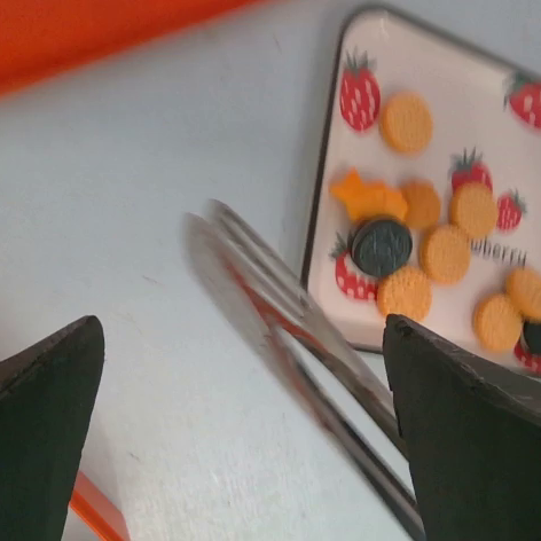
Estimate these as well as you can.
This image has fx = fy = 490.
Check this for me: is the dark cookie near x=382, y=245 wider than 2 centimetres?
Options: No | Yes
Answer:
Yes
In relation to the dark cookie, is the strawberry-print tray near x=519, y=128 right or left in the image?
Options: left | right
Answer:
right
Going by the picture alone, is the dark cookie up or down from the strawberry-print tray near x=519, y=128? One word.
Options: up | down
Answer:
down
